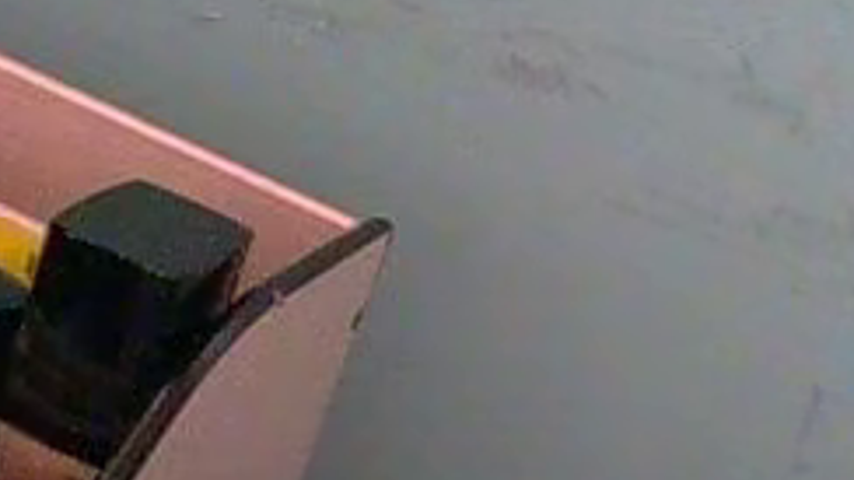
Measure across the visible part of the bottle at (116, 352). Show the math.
Physical size: about 2.7 cm
Edges: (27, 312), (174, 378)
Size in the image = sqrt((174 - 27)^2 + (378 - 312)^2) = 161 px
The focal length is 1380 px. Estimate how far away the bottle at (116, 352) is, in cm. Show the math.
Depth = focal length * physical size / size in the image = 1380 * 2.7 / 161 = 23.1 cm
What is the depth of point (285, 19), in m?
0.404
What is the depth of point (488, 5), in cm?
38.7
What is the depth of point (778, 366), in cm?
40.0
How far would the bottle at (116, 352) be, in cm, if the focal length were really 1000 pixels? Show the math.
Depth = focal length * physical size / size in the image = 1000 * 2.7 / 161 = 16.8 cm
